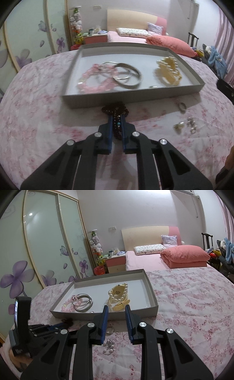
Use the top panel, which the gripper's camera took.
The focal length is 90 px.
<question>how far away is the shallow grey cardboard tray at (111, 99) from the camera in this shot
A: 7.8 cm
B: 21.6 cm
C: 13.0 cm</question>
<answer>C</answer>
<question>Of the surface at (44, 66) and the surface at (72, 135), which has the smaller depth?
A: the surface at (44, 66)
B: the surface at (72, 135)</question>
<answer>B</answer>
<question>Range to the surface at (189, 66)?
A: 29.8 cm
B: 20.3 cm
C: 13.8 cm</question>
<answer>B</answer>
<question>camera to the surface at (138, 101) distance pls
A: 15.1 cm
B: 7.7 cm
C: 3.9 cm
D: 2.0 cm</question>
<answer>A</answer>
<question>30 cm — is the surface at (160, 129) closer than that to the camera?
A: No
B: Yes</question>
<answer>B</answer>
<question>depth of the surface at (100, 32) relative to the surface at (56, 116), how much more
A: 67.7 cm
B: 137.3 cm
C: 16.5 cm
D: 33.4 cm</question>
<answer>B</answer>
